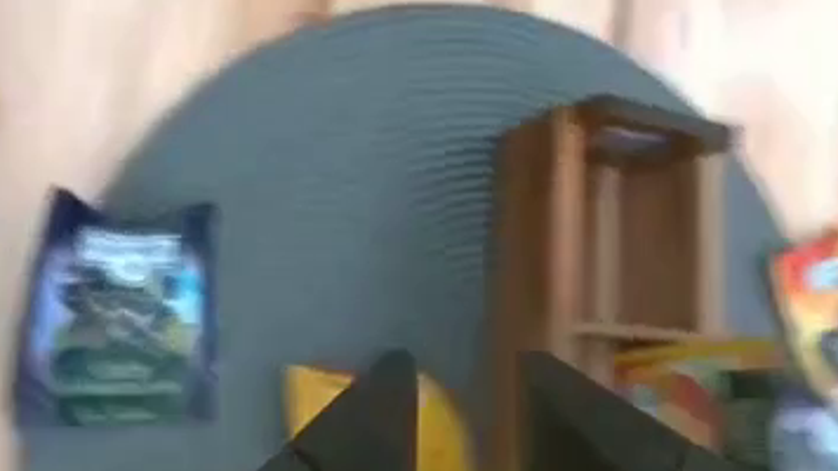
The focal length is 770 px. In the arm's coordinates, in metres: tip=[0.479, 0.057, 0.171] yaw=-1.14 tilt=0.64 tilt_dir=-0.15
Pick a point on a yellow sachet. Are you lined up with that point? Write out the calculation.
Yellow sachet: pixel (443, 441)
Where the gripper would land if lowered vertically: (242, 378)
Offset right in the picture ≈ 0.074 m
Offset up in the picture ≈ -0.023 m
Picture right, in the arm's axes = (cos(yaw), sin(yaw)) = (cos(-1.14), sin(-1.14)) = (0.418, -0.909)
Picture up, in the arm's axes = (-sin(yaw), cos(yaw)) = (0.909, 0.418)
Move = offset right * picture right + offset up * picture up = 0.074 * (0.418, -0.909) + (-0.023) * (0.909, 0.418) = (0.010, -0.077) m
Target = tip + move = (0.479, 0.057) + (0.010, -0.077) = (0.489, -0.020) m
Length of the move = sqrt(0.010^2 + (-0.077)^2) = 0.078 m
Lined up (within 0.02 m)? 0.078 >= 0.02, so no
